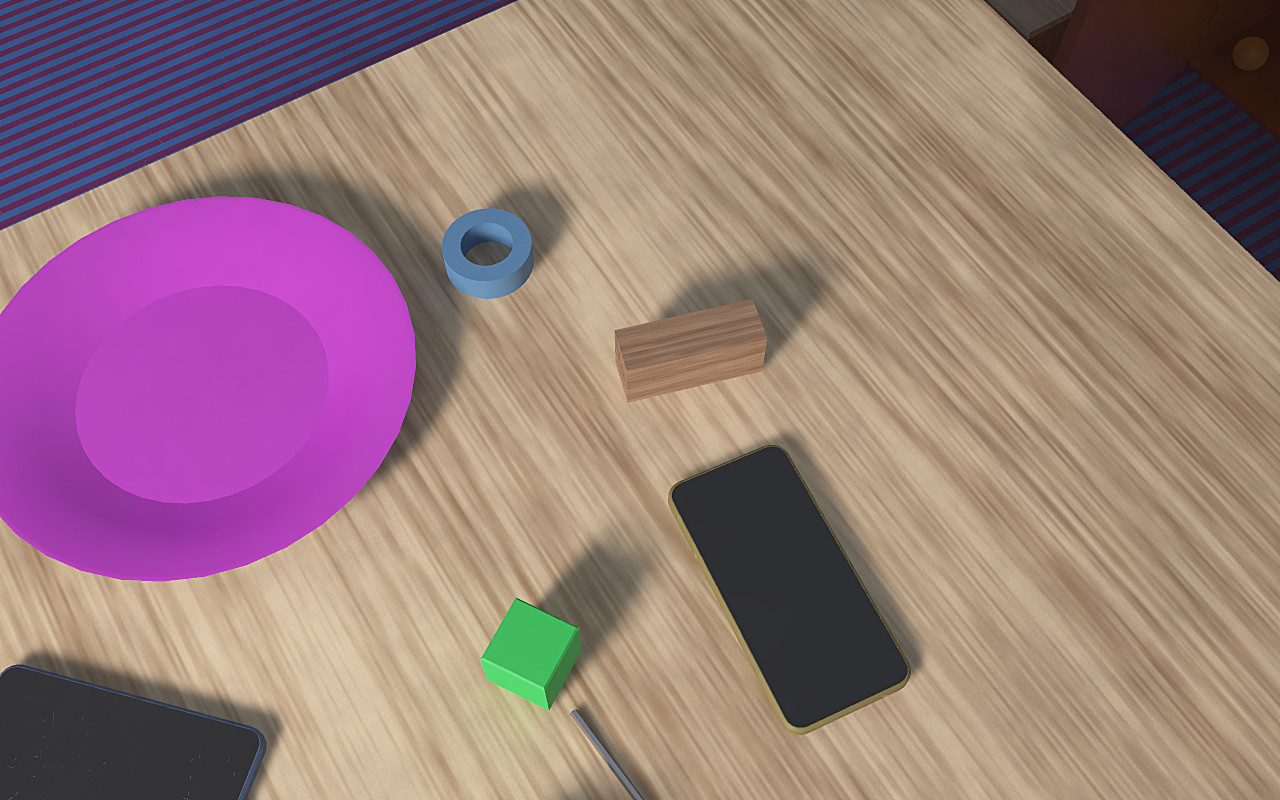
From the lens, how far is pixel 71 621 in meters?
0.70

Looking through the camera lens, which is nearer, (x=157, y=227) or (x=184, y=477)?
(x=184, y=477)

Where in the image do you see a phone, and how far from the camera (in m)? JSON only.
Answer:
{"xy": [788, 589], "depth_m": 0.701}

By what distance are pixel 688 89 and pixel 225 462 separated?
388mm

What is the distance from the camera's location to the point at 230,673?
688 millimetres

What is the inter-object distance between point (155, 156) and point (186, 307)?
0.97m

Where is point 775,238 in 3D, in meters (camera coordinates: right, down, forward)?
(0.085, -0.101, 0.824)

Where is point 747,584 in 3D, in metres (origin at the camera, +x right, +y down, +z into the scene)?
(0.057, 0.099, 0.702)

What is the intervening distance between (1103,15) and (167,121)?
44.82 inches

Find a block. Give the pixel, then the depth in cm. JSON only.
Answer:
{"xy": [690, 350], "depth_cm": 74.1}

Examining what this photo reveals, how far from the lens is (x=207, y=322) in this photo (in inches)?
31.07

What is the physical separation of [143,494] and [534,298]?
0.824 feet

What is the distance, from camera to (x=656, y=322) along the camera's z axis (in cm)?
75.0

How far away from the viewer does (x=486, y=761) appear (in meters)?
0.67

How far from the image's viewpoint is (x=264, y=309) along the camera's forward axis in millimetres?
794

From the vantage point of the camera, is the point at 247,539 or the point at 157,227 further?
the point at 157,227

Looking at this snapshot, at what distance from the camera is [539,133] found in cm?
86.6

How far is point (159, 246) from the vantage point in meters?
0.80

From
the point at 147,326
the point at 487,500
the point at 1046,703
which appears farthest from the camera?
the point at 147,326
